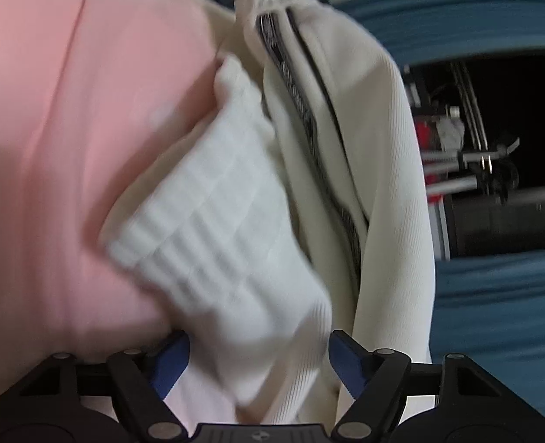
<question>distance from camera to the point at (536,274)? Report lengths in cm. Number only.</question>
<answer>138.9</answer>
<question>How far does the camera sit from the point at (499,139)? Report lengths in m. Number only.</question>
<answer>1.030</answer>
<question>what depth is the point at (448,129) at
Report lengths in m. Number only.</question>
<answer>2.072</answer>
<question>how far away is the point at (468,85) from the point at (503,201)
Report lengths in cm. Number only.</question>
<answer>144.4</answer>
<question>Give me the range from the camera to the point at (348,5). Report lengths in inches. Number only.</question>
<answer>59.8</answer>
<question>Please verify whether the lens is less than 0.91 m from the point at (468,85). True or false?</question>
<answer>false</answer>
